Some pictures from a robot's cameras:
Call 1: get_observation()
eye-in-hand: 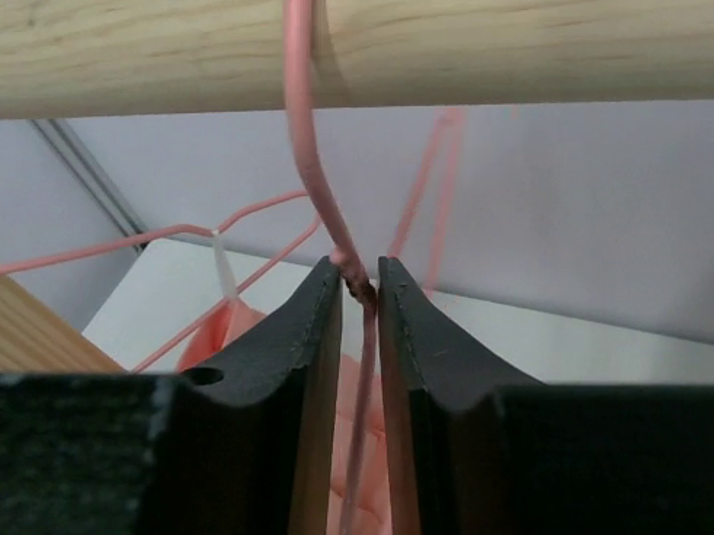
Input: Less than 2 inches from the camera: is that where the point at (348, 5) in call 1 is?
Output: no
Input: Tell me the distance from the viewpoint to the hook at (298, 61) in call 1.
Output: 3.5 inches
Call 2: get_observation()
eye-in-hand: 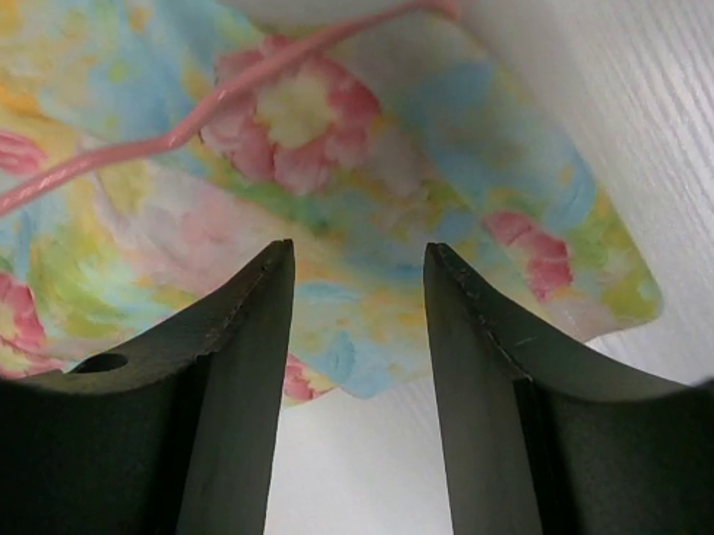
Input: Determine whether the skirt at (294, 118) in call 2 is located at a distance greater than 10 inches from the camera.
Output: no
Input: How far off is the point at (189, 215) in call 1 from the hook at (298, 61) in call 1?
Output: 30.5 inches
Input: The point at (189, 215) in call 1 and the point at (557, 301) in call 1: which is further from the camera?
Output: the point at (189, 215) in call 1
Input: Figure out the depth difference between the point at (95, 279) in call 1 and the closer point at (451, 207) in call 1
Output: 12.6 inches
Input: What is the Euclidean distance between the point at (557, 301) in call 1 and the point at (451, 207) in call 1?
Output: 6.8 inches
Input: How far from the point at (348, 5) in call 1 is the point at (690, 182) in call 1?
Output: 18.0 inches
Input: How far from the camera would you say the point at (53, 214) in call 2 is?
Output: 8.8 inches
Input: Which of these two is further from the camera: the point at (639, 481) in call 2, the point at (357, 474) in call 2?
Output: the point at (357, 474) in call 2
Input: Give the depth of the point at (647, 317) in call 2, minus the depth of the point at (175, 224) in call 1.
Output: -25.6 inches
